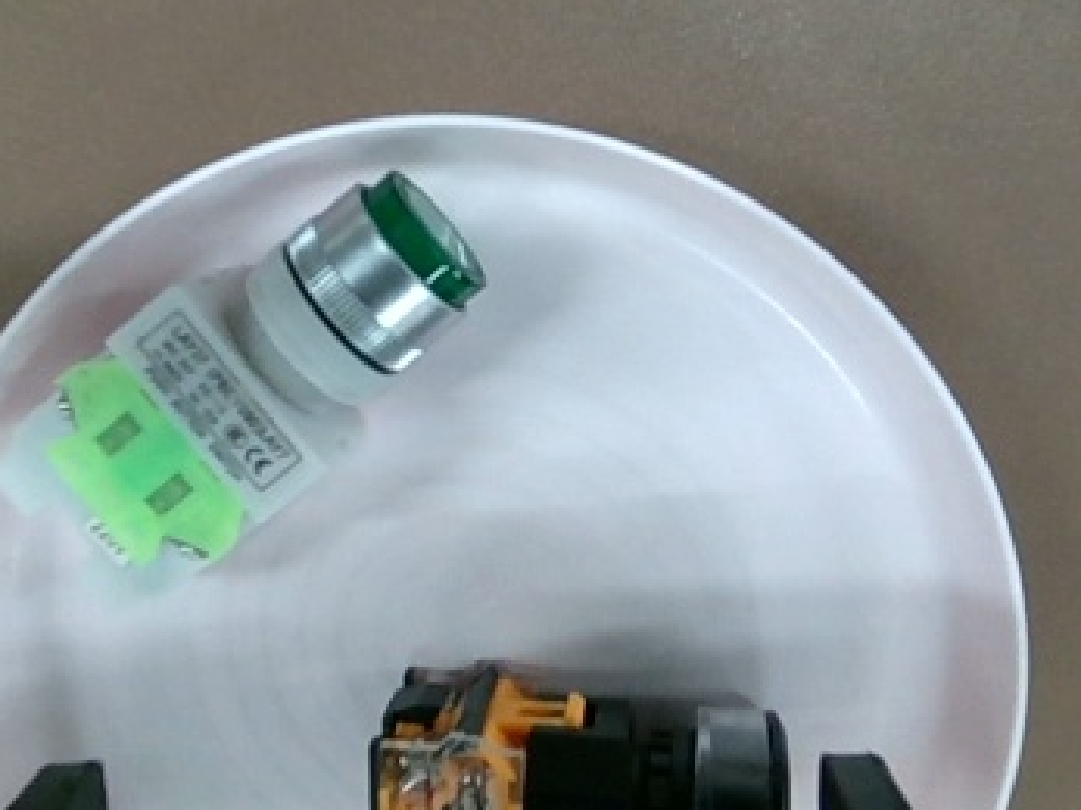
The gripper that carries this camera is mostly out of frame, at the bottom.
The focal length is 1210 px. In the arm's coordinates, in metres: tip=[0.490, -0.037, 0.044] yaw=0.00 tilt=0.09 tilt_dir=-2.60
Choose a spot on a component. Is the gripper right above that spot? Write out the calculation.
Component: at (531, 795)
Where the gripper would land: (501, 629)
Offset right in the picture ≈ 0.007 m
Offset up in the picture ≈ -0.017 m
Picture right, in the arm's axes = (cos(yaw), sin(yaw)) = (cos(0.00), sin(0.00)) = (1.000, 0.000)
Picture up, in the arm's axes = (-sin(yaw), cos(yaw)) = (0.000, 1.000)
Move = offset right × picture right + offset up × picture up = 0.007 × (1.000, 0.000) + (-0.017) × (0.000, 1.000) = (0.007, -0.017) m
New position = tip + move = (0.490, -0.037) + (0.007, -0.017) = (0.497, -0.054) m
Length of the move = √(0.007² + (-0.017)²) = 0.018 m
Lined up (within 0.02 m)? 0.018 < 0.02, so yes
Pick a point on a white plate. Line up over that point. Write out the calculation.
White plate: at (677, 462)
Where the gripper would land: (501, 629)
Offset right in the picture ≈ 0.031 m
Offset up in the picture ≈ 0.031 m
Picture right, in the arm's axes = (cos(yaw), sin(yaw)) = (cos(0.00), sin(0.00)) = (1.000, 0.000)
Picture up, in the arm's axes = (-sin(yaw), cos(yaw)) = (0.000, 1.000)
Move = offset right × picture right + offset up × picture up = 0.031 × (1.000, 0.000) + 0.031 × (0.000, 1.000) = (0.031, 0.031) m
New position = tip + move = (0.490, -0.037) + (0.031, 0.031) = (0.521, -0.006) m
Length of the move = √(0.031² + 0.031²) = 0.044 m
Lined up before the move (within 0.02 m)? 0.044 ≥ 0.02, so no
